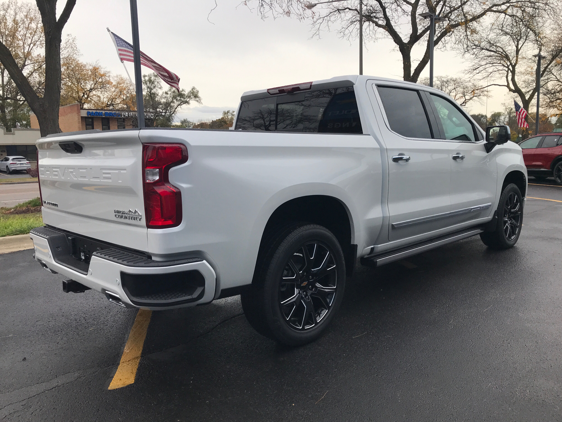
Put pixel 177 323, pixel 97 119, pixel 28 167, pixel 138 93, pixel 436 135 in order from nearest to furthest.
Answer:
pixel 177 323 → pixel 436 135 → pixel 138 93 → pixel 28 167 → pixel 97 119

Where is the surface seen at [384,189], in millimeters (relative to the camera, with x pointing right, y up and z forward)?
(862, 177, 3564)

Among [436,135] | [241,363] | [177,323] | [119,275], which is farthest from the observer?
[436,135]

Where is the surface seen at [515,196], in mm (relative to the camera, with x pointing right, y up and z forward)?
(3049, 185, 5555)

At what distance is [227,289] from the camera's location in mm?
2564

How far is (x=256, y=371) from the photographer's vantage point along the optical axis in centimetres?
278

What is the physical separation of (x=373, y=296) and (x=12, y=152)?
6330 cm

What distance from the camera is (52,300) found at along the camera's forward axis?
13.4ft

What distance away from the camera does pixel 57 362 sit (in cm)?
292

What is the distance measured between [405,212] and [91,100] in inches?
2401

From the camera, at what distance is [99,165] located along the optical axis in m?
2.60

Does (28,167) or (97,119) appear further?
(97,119)

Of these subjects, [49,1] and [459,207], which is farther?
[49,1]

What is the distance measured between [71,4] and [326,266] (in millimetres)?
10201

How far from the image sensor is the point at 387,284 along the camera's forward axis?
4465 mm

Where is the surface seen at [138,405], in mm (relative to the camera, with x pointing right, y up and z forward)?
(-808, -1100, 2420)

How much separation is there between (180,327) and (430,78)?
64.0 feet

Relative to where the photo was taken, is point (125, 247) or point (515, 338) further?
point (515, 338)

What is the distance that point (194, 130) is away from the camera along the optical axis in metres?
2.39

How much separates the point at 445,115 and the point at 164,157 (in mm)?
3343

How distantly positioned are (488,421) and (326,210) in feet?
5.73

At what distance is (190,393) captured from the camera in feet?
8.32

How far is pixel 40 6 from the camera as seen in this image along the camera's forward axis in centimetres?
986
